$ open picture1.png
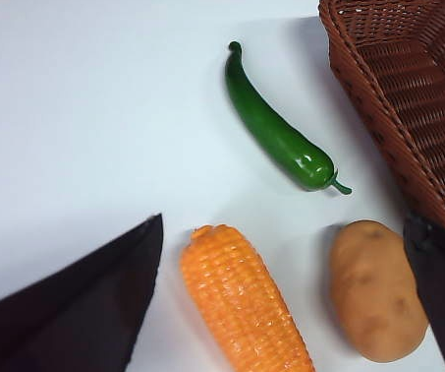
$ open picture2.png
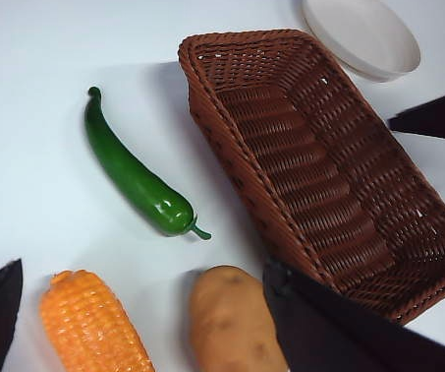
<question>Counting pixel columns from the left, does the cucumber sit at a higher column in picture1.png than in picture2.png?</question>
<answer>yes</answer>
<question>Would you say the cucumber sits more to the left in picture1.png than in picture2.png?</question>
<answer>no</answer>
